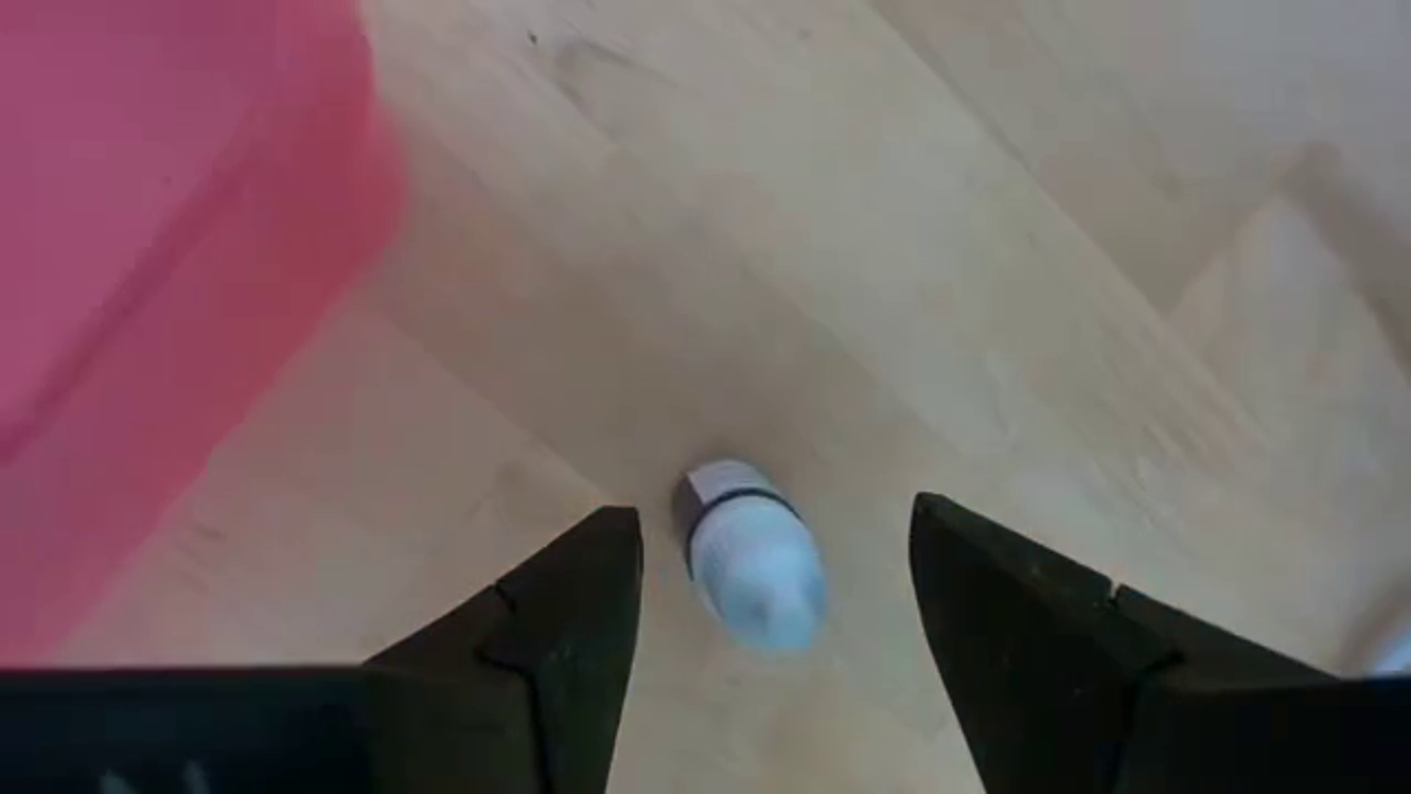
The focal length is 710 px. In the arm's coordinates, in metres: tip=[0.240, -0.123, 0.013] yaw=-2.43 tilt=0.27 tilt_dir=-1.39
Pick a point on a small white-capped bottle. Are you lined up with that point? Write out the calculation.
Small white-capped bottle: at (750, 559)
Spot straight below the gripper: (775, 518)
Error right in the picture ≈ -0.005 m
Error up in the picture ≈ -0.005 m
Picture right, in the arm's axes = (cos(yaw), sin(yaw)) = (cos(-2.43), sin(-2.43)) = (-0.757, -0.653)
Picture up, in the arm's axes = (-sin(yaw), cos(yaw)) = (0.653, -0.757)
Move = error right × picture right + error up × picture up = -0.005 × (-0.757, -0.653) + (-0.005) × (0.653, -0.757) = (0.001, 0.007) m
Target = tip + move = (0.240, -0.123) + (0.001, 0.007) = (0.241, -0.116) m
Length of the move = √(0.001² + 0.007²) = 0.007 m
Lined up (within 0.02 m)? 0.007 < 0.02, so yes
